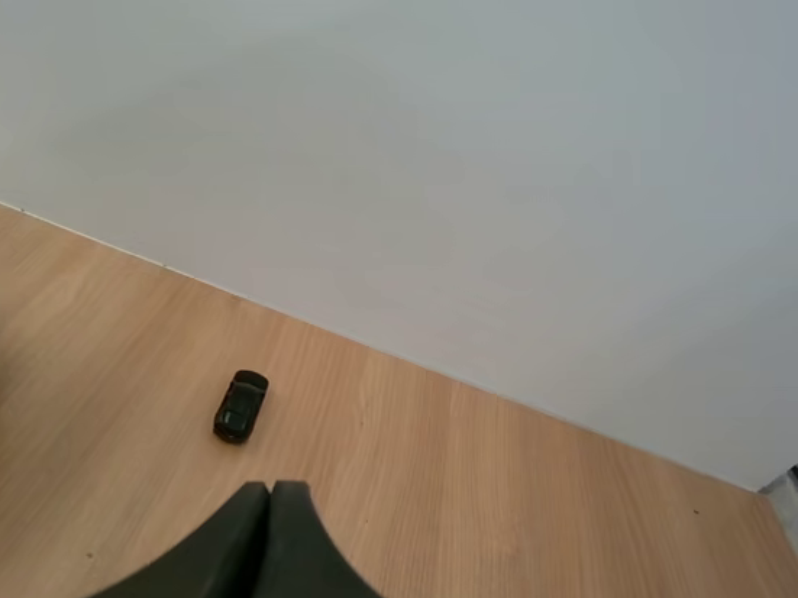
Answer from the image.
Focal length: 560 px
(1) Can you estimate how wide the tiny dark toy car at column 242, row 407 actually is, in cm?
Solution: 2.7cm
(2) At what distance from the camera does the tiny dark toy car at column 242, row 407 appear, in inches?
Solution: 15.8in
